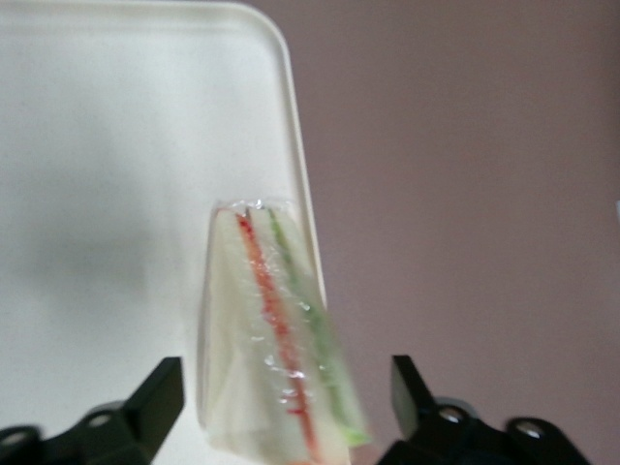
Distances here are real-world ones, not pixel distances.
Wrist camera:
Say how far the point at (400, 231) is from the point at (279, 407).
=> 155 mm
Please give distance of the point at (62, 60) from the point at (448, 77).
=> 269 mm
What is the distance between the camera and the point at (448, 77)?
=> 299 mm
